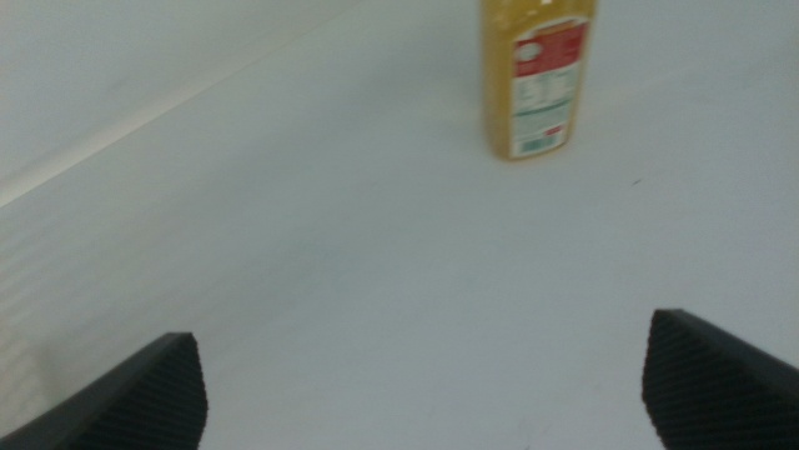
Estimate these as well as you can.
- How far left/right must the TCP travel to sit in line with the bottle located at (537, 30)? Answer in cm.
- right by 7.3cm
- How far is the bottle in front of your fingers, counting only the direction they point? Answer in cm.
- ~22.9cm
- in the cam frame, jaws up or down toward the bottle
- up
